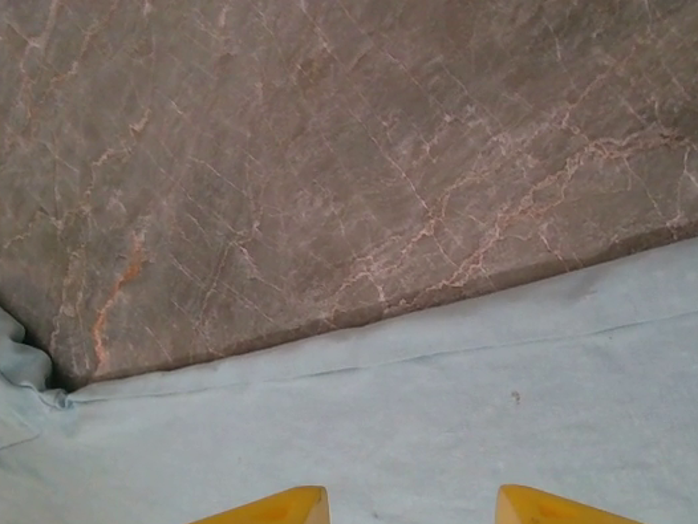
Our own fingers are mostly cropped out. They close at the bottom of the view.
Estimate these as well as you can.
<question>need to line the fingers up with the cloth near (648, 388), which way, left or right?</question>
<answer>Right.</answer>
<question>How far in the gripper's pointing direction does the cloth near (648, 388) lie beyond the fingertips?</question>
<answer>Approximately 0.057 m.</answer>
